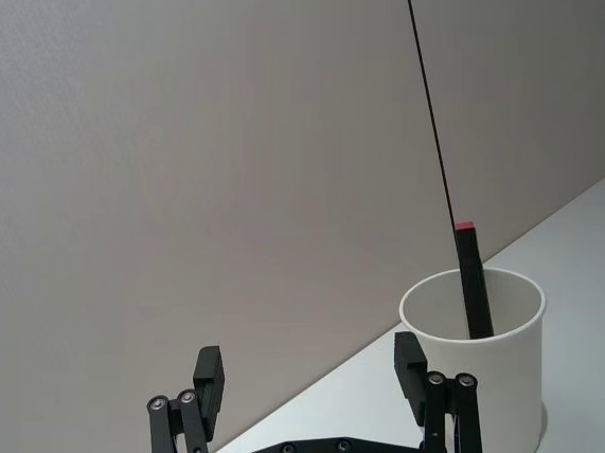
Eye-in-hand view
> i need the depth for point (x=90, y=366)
30.0 cm
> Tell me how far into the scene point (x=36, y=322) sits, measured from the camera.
27.8 cm
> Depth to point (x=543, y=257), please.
50.3 cm
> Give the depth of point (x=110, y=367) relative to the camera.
30.7 cm
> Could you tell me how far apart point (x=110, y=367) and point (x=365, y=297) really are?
24.2 cm
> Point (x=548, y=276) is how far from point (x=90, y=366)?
45.9 cm
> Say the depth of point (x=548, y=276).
46.6 cm
